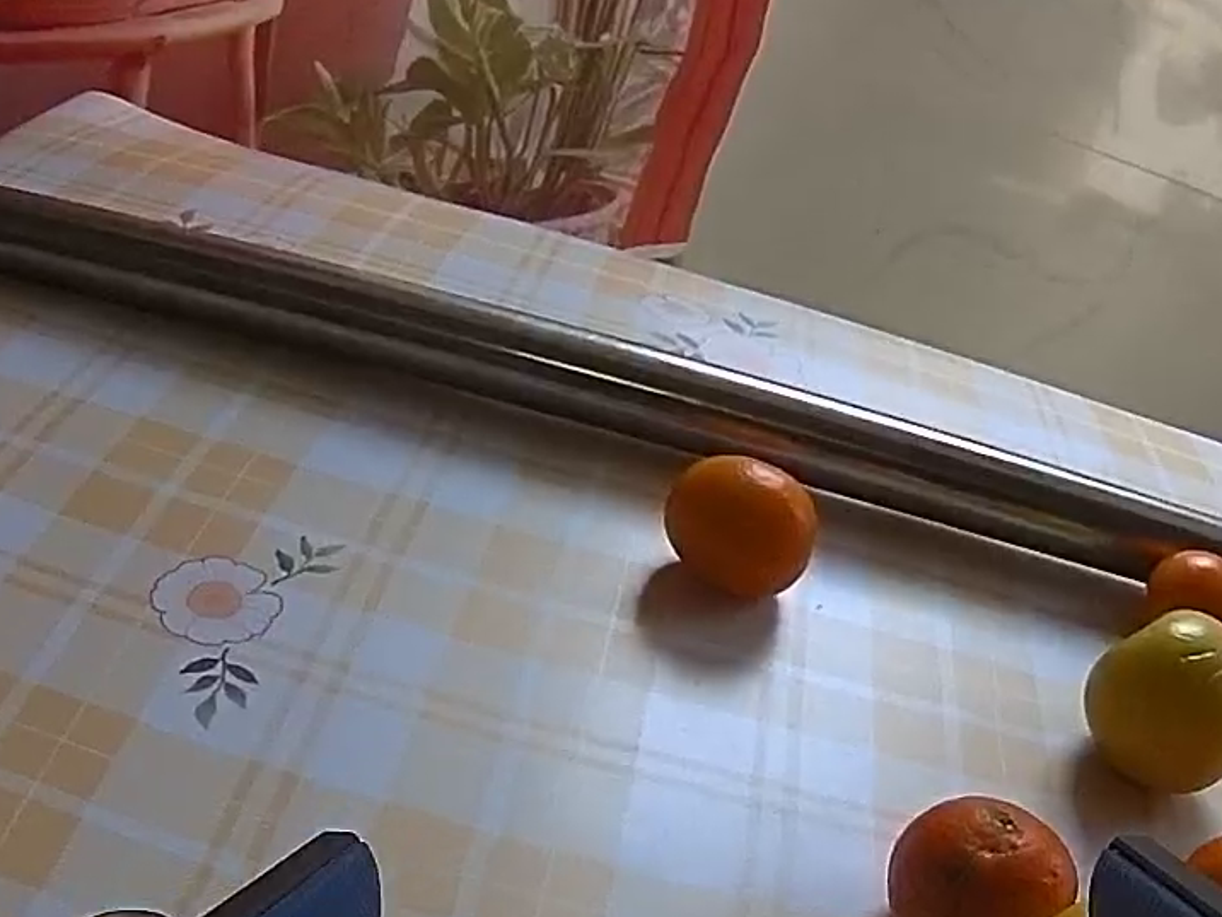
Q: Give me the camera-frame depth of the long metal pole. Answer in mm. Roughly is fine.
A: 363
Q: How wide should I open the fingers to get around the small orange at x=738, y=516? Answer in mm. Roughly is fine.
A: 40
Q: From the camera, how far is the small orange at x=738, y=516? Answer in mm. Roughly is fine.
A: 326
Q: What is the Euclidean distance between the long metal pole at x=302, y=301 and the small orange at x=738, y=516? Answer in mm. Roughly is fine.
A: 150
